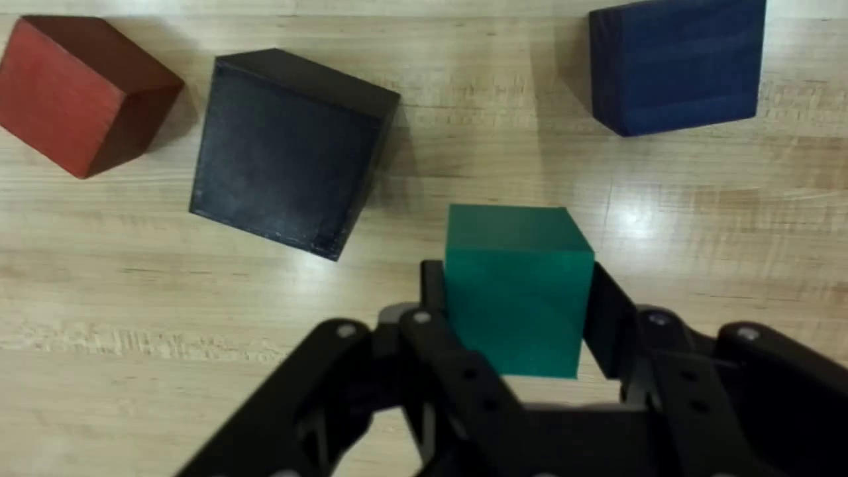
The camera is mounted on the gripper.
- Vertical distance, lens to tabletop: 0.253 m
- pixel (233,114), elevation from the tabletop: 0.070 m
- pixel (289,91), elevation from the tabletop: 0.070 m
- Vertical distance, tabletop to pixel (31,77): 0.049 m
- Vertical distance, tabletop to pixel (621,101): 0.049 m
